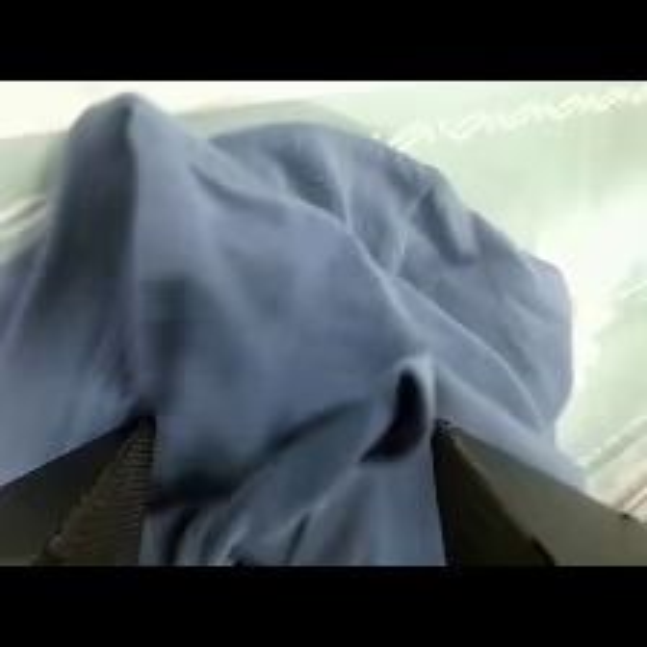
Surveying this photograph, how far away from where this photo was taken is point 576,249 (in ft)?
1.173

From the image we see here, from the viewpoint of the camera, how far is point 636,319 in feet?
1.418

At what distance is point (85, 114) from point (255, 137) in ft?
0.174

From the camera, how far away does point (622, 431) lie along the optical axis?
0.475 metres

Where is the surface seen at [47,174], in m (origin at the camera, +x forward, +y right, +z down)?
(0.176, -0.064, -0.041)

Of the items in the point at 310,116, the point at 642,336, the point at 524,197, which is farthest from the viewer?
the point at 642,336

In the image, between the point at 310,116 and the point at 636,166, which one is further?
the point at 636,166

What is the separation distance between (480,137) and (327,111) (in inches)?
3.32

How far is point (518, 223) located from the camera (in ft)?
1.041

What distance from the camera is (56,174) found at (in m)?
0.177

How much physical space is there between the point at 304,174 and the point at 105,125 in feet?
0.224

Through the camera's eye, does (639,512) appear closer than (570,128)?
No

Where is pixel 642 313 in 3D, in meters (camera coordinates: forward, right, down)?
(0.434, 0.213, -0.013)

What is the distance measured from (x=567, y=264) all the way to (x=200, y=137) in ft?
0.755

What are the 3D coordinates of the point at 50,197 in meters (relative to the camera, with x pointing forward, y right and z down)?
(0.178, -0.064, -0.035)

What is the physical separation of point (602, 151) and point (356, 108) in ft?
0.560

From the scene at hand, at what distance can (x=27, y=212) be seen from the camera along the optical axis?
17.5 centimetres

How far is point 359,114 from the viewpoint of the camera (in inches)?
9.31

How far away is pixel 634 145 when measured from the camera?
0.362m

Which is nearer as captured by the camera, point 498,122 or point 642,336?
point 498,122

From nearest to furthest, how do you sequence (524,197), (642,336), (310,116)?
(310,116) → (524,197) → (642,336)

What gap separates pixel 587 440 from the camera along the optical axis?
44.2cm

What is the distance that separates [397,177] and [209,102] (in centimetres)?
8.0
